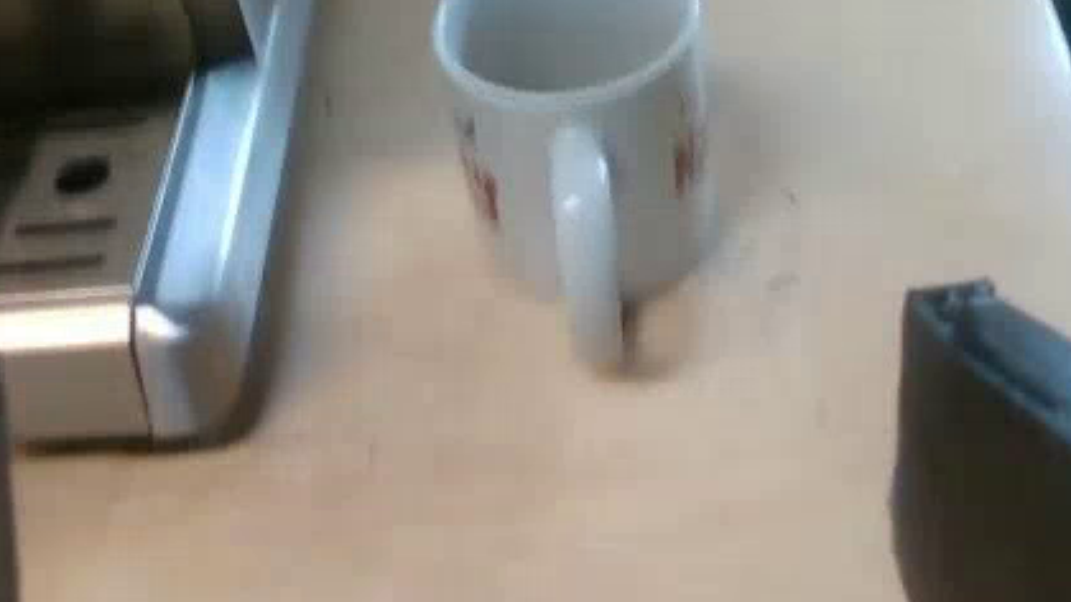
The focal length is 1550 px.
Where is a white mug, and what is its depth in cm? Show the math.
Position in the image: (572, 113)
Edges: (470, 185), (706, 123)
Apparent span = √((706 − 470)² + (185 − 123)²) = 244 px
Physical span ≈ 7.6 cm
Distance = focal length × physical span / apparent span = 1550 × 7.6 / 244 = 48.3 cm
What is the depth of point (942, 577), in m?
0.102
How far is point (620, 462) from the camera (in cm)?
46.0
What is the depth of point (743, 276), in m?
0.506
